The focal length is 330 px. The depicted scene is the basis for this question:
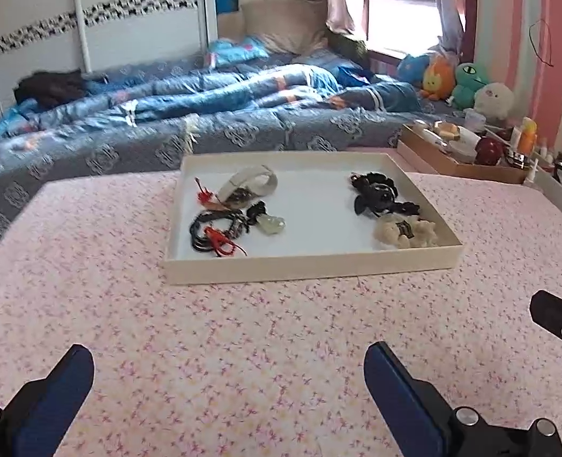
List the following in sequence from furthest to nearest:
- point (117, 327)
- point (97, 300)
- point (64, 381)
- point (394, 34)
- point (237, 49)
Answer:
point (237, 49)
point (394, 34)
point (97, 300)
point (117, 327)
point (64, 381)

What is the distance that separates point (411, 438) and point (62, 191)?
56.9 centimetres

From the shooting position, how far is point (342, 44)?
6.584 feet

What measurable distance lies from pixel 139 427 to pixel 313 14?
2.70 m

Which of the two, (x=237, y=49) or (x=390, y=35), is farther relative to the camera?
(x=237, y=49)

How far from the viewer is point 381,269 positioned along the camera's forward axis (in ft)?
1.12

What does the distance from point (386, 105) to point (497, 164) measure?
1.572 feet

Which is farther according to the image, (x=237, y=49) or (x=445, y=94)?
(x=237, y=49)

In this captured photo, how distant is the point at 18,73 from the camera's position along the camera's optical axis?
1.89 metres

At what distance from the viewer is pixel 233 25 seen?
89.60 inches

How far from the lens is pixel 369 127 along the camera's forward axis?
84.0 cm

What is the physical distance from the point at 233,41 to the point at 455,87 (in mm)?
1693

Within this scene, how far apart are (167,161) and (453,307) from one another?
2.222 feet

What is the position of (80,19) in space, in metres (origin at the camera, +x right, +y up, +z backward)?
(-1.445, 1.689, -1.843)

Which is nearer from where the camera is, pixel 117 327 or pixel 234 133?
pixel 117 327

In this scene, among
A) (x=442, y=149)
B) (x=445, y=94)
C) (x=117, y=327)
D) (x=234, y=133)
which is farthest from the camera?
(x=445, y=94)

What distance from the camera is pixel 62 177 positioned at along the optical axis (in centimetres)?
68.9

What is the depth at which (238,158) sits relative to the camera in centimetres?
49.3

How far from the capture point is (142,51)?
215.3 centimetres

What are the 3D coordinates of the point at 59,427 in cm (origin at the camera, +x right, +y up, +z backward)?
(-6.1, -5.6, -6.5)

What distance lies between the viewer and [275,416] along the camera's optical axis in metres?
0.22

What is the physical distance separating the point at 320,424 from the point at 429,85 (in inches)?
57.57

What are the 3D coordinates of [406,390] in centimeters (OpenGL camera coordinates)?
(3.8, -4.5, -8.2)
